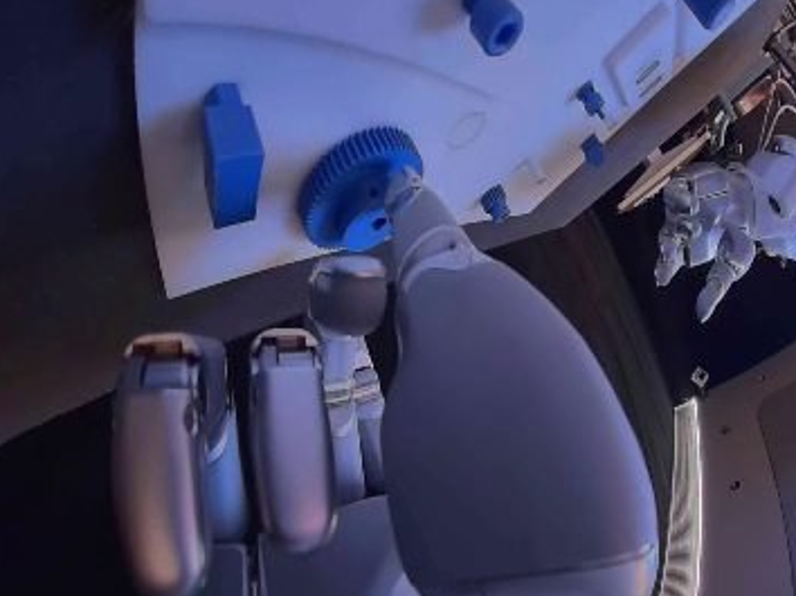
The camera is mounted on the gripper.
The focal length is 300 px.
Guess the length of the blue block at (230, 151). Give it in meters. I'd guess 0.031 m.
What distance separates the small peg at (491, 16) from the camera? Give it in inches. The small peg at (491, 16) sits about 2.4 in away.
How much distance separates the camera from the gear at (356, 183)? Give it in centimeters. The gear at (356, 183) sits about 11.7 cm away.
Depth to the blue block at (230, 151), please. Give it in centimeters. Its depth is about 5.8 cm.
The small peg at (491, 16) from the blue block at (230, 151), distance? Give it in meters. Around 0.068 m, point to point.
